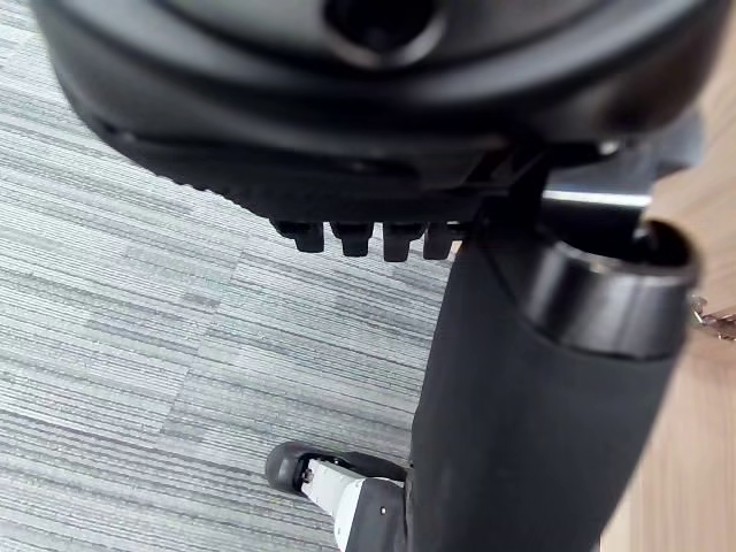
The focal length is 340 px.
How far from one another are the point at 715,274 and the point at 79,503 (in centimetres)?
73.6

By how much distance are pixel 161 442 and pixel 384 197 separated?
0.495 m

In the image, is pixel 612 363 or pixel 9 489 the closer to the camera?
pixel 612 363

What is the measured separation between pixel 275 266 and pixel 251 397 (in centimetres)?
18.9

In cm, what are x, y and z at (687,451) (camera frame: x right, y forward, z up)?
(41.0, 45.7, -21.3)

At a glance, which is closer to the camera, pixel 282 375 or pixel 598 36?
pixel 598 36

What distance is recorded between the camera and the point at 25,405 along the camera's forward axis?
40.8cm

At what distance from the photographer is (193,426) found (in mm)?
434

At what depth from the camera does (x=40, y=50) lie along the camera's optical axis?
22.10 inches

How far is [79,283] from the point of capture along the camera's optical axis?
460 millimetres

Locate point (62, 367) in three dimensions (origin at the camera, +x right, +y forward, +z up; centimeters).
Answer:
(-40.2, 42.7, -9.3)

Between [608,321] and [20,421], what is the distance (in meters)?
0.607

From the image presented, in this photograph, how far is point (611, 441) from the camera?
0.141 feet

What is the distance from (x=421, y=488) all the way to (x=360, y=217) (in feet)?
0.186

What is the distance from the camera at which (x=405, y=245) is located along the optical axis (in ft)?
0.398

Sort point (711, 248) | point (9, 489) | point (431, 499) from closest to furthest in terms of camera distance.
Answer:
point (431, 499) < point (711, 248) < point (9, 489)

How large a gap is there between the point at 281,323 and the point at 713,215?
19.17 inches

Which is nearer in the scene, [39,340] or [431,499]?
[431,499]

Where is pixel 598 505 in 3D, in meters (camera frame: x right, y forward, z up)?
(0.029, 0.047, -0.029)

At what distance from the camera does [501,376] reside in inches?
1.84

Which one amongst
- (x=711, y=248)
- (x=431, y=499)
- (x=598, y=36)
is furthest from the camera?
(x=711, y=248)

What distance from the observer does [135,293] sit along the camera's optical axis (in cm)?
46.8

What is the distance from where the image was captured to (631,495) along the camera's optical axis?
43.4cm
